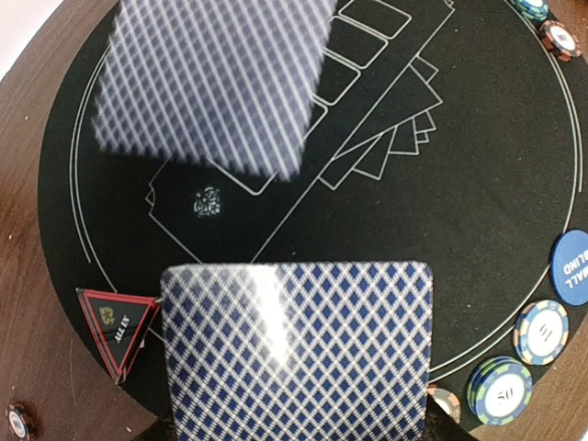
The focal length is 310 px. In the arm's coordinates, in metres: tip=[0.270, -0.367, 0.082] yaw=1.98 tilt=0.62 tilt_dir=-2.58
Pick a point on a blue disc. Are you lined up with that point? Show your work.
Blue disc: pixel (571, 250)
Spot straight below the gripper: (305, 389)
Offset right in the image ≈ 0.163 m
Offset up in the image ≈ 0.049 m
Image right, in the arm's axes = (cos(yaw), sin(yaw)) = (cos(1.98), sin(1.98)) = (-0.398, 0.917)
Image up, in the arm's axes = (-sin(yaw), cos(yaw)) = (-0.917, -0.398)
Move = offset right * image right + offset up * image up = 0.163 * (-0.398, 0.917) + 0.049 * (-0.917, -0.398) = (-0.110, 0.130) m
Target = tip + move = (0.270, -0.367) + (-0.110, 0.130) = (0.160, -0.237) m
Distance to move = sqrt((-0.110)^2 + 0.130^2) = 0.170 m
Lined up (within 0.02 m)? 0.170 >= 0.02, so no
